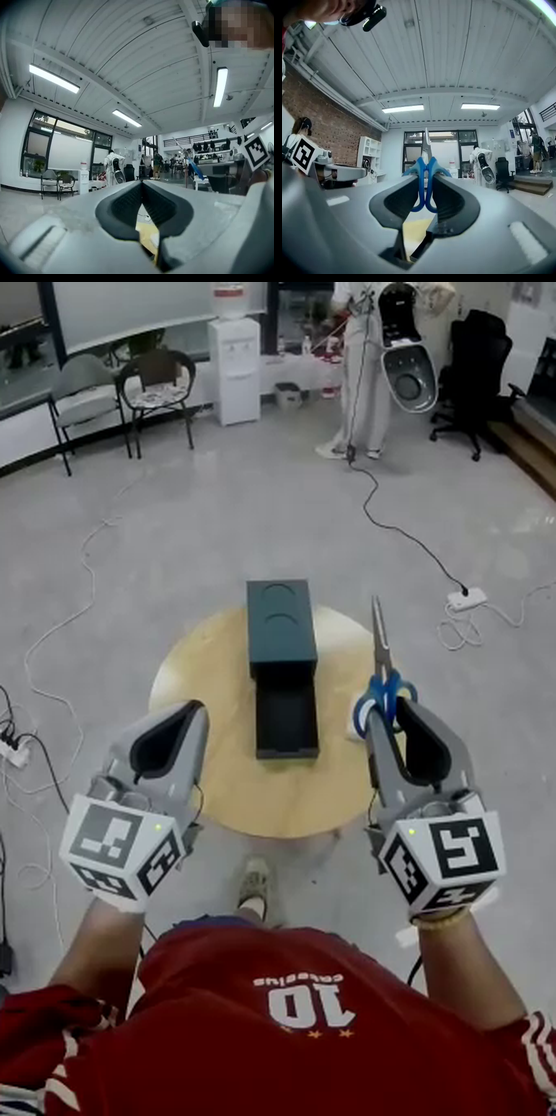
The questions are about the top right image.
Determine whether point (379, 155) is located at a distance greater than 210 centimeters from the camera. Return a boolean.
true

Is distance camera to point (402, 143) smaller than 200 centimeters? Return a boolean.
false

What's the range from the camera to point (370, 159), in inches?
114.8

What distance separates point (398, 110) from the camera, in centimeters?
206.0

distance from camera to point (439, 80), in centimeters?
145.9

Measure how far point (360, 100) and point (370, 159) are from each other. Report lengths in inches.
84.7

